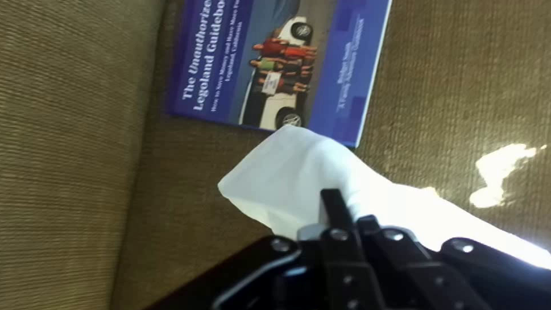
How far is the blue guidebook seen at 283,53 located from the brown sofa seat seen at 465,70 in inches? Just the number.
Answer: 7.1
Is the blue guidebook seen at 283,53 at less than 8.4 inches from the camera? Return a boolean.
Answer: false
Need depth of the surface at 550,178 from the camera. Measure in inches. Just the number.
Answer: 14.2
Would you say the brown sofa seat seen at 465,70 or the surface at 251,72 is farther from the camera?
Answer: surface at 251,72
